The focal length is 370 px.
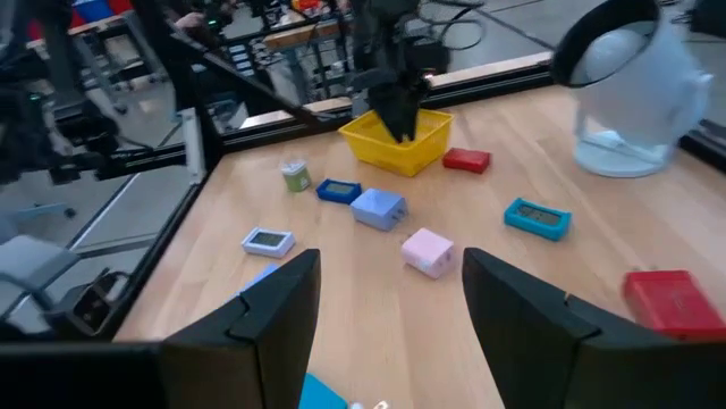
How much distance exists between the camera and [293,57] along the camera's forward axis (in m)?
1.964

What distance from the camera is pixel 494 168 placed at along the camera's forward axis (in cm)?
52.2

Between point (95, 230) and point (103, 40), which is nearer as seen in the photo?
point (95, 230)

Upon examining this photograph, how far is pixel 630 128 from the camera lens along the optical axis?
0.425m

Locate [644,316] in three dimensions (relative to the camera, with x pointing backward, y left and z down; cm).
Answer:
(-28.7, -22.4, 9.0)

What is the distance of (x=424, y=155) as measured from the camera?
1.786 feet

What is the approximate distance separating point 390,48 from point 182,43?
1.347 feet

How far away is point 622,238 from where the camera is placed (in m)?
0.375

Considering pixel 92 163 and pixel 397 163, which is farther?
pixel 92 163

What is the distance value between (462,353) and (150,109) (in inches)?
181.33

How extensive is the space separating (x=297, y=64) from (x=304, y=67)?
4.8cm

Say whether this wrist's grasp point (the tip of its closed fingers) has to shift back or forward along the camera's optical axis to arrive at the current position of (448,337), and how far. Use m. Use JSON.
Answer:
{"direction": "forward", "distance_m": 0.219}

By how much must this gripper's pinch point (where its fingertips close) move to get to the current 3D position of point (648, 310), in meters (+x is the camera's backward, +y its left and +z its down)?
(-0.175, -0.213, 0.066)

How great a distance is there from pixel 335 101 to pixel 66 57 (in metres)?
0.511

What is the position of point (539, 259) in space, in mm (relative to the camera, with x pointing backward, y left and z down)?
(-376, -183, 59)

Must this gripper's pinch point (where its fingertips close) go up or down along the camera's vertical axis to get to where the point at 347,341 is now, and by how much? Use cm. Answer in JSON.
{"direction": "down", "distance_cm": 11.2}

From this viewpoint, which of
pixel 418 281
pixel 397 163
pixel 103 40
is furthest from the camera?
pixel 103 40

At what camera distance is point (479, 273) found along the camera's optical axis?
0.307 feet

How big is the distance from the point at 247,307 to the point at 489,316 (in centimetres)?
5.6

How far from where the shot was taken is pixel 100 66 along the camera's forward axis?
14.750ft

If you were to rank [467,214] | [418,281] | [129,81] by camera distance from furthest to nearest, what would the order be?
1. [129,81]
2. [467,214]
3. [418,281]

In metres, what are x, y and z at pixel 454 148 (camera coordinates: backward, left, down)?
(-0.560, -0.141, -0.082)

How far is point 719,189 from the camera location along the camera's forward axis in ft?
1.310

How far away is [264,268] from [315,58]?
1.827 m

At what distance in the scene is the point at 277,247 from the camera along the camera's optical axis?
45.9 cm

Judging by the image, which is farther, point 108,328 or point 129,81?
point 129,81

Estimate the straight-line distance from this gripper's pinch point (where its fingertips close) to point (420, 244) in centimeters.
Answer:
28.9
